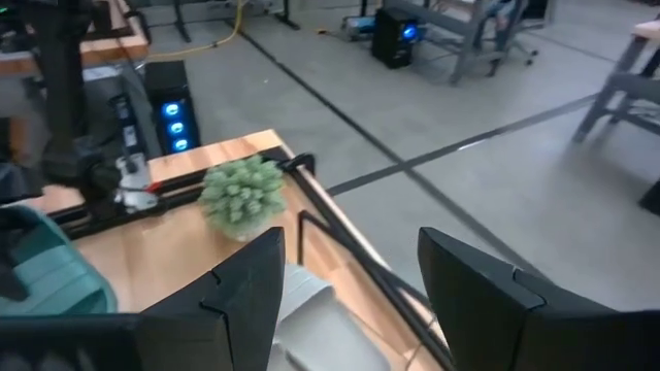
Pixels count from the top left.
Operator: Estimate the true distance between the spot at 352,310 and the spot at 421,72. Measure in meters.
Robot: around 3.483 meters
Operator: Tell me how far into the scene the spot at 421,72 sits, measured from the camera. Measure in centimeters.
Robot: around 357.4 centimeters
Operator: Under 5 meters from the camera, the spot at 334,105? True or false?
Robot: true
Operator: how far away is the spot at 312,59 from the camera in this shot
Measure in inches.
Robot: around 147.5 inches
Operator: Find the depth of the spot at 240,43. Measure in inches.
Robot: around 158.7 inches
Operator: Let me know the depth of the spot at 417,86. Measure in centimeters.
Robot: around 330.1 centimeters
